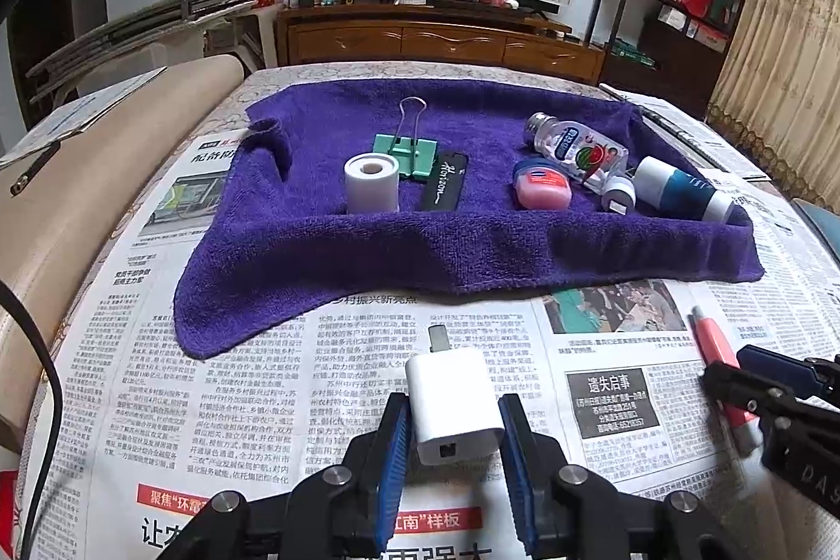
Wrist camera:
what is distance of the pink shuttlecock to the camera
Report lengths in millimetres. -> No pink shuttlecock in this image.
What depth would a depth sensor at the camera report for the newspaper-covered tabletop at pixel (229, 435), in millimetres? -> 119 millimetres.
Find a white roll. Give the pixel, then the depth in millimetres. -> (371, 182), 174 millimetres
